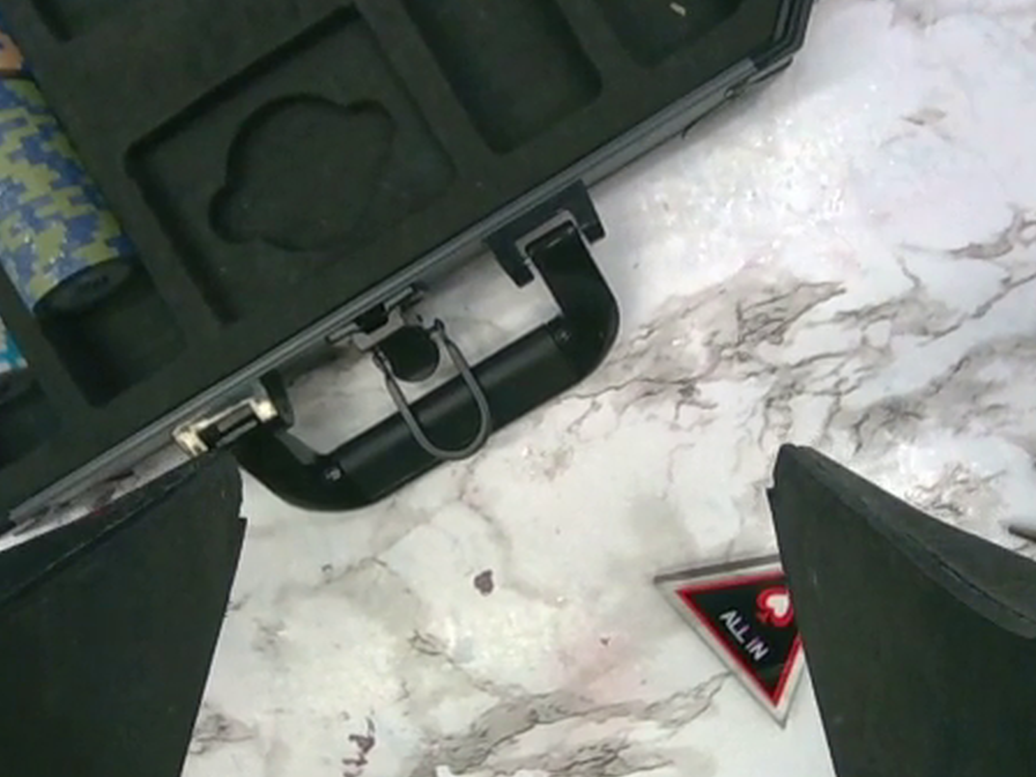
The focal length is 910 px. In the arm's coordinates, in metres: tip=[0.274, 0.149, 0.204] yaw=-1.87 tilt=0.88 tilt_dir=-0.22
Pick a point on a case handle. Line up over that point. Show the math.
Case handle: pixel (491, 394)
Spot straight below the gripper: (580, 413)
Offset right in the image ≈ -0.029 m
Offset up in the image ≈ 0.008 m
Image right, in the arm's axes = (cos(yaw), sin(yaw)) = (cos(-1.87), sin(-1.87)) = (-0.295, -0.956)
Image up, in the arm's axes = (-sin(yaw), cos(yaw)) = (0.956, -0.295)
Move = offset right · image right + offset up · image up = -0.029 · (-0.295, -0.956) + 0.008 · (0.956, -0.295) = (0.016, 0.025) m
Target = tip + move = (0.274, 0.149) + (0.016, 0.025) = (0.290, 0.174) m
Length of the move = √(0.016² + 0.025²) = 0.030 m
Lined up to begin with (within 0.02 m)? 0.030 ≥ 0.02, so no
